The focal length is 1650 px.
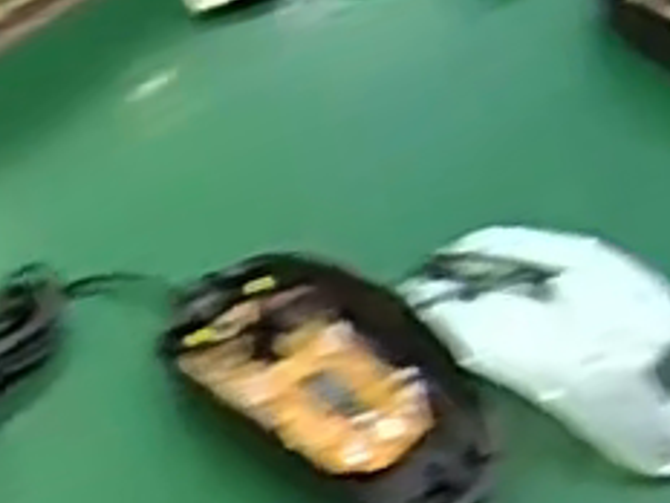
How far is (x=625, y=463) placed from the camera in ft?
1.515

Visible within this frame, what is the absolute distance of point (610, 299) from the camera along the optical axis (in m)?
0.478

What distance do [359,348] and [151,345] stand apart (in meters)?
0.060

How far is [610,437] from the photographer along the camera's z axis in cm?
46.1

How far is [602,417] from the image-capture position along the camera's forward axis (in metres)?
0.460

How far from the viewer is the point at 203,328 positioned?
477 mm

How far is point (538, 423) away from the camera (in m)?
0.463

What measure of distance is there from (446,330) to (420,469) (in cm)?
4.2

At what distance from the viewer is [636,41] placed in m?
0.609

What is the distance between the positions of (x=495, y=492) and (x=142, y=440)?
10.0cm

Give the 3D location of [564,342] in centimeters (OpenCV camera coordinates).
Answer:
(6.5, 2.6, 46.5)

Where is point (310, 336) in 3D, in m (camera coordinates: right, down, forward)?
(-0.007, 0.025, 0.480)

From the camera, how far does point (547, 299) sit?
0.477 meters

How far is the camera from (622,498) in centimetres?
46.0

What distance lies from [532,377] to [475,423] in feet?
0.069

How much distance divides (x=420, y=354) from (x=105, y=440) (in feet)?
0.305

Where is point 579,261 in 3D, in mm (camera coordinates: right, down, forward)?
(72, 3, 488)

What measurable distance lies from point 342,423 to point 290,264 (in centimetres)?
5.4
